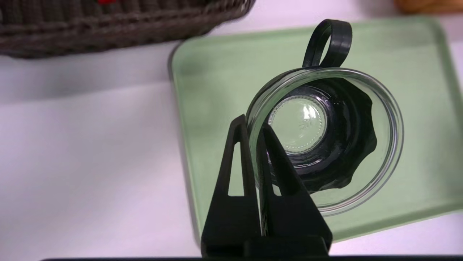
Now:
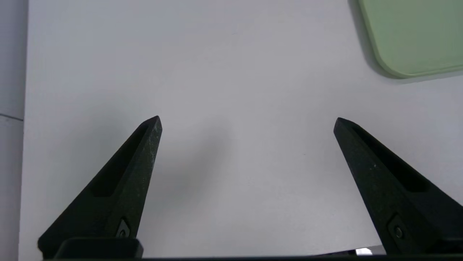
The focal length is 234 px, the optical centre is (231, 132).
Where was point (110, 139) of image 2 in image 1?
out of view
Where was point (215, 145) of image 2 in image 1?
out of view
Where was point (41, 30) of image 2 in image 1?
out of view
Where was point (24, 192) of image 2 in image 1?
out of view
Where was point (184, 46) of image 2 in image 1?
out of view
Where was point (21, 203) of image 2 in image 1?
out of view
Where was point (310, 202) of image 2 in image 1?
out of view
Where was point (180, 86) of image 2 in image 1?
out of view
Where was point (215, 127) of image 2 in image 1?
out of view
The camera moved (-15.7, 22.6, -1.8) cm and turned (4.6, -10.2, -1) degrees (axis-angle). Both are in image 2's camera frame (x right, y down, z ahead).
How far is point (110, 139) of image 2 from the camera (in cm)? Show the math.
In image 1: out of view, so can't triangulate
Depth by eye ≈ 27.0 cm
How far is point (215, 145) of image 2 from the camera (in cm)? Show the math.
In image 1: out of view, so can't triangulate
Depth by eye ≈ 26.2 cm
